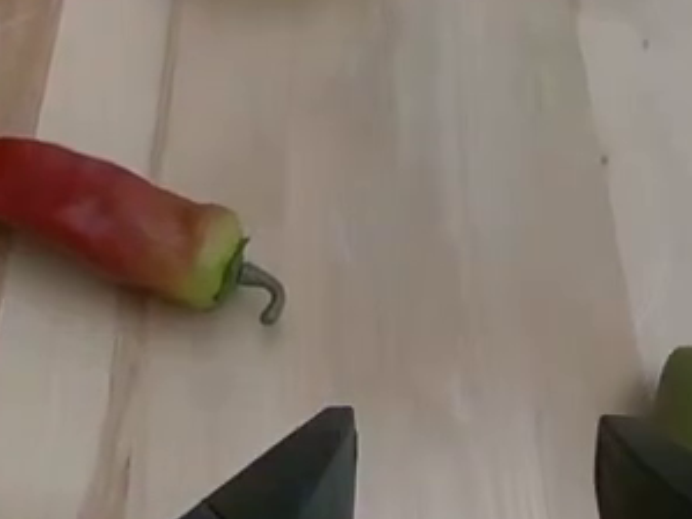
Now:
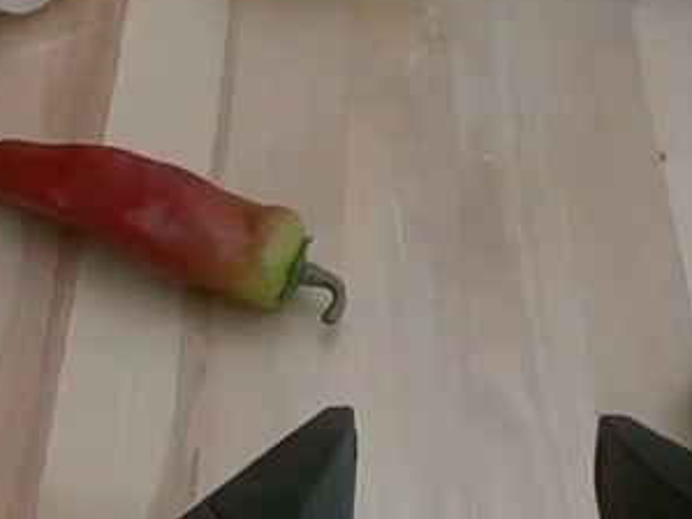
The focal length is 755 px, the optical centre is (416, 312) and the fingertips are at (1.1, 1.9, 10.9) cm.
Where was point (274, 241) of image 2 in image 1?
[211, 240]
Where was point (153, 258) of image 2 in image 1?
[86, 256]
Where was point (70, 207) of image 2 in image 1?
out of view
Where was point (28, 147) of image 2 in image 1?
out of view
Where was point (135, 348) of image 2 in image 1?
[65, 348]
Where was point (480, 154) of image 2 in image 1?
[422, 155]
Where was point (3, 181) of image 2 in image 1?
out of view
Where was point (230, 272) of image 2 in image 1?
[165, 271]
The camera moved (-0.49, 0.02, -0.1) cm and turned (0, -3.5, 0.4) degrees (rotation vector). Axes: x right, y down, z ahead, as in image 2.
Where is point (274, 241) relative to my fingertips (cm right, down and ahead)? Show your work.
In image 1: (211, 240)
Lens distortion: small
With the camera's turn undone = (211, 240) rotated by (0, 3.5, -0.4) degrees = (259, 242)
Parallax in x = 259 - 274 = -15 px
Pixels from centre = 259 - 416 = -157 px
Depth = (focal length · move right - pixels from centre · move ahead) / parallax = (755 · (-0.49) - (-157) · (-0.1)) / (-15) = (-369.95 - 15.7) / (-15) = -385.65 / (-15) = 25.7 cm
Right of the camera = (x - centre x) · depth / focal length = (274 - 416) · 25.7 / 755 = -4.8 cm
Down from the camera = (y - centre y) · depth / focal length = (241 - 312) · 25.7 / 755 = -2.4 cm
Offset = (right, down, depth) - fingertips = (-4.8, -2.4, 25.7) - (1.1, 1.9, 10.9) = (-5.9, -4.3, 14.8) cm
If I closed now, would that point be between the fingertips? no
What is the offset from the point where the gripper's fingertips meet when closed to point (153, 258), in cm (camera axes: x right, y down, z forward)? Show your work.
In image 1: (86, 256)
Lens distortion: small, but the parallax is too slight for a reliable depth
Estimated depth ≈ 24.5 cm
Right of the camera = (x - centre x) · depth / focal length = (153 - 416) · 24.5 / 755 = -8.5 cm
Down from the camera = (y - centre y) · depth / focal length = (258 - 312) · 24.5 / 755 = -1.8 cm
Offset = (right, down, depth) - fingertips = (-8.5, -1.8, 24.5) - (1.1, 1.9, 10.9) = (-9.6, -3.7, 13.6) cm
If I closed now, would that point be between the fingertips? no
